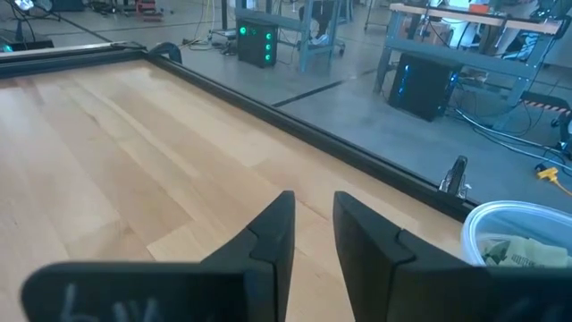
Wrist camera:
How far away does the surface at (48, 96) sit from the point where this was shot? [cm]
Roughly 47.8 centimeters

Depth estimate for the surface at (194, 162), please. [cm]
Roughly 35.4 centimeters

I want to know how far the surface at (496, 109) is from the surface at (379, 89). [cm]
Roughly 107.6 centimeters

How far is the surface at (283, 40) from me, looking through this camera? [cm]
Roughly 383.0 centimeters

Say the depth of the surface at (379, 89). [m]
Roughly 3.099 meters

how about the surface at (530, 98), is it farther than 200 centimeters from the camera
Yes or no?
Yes

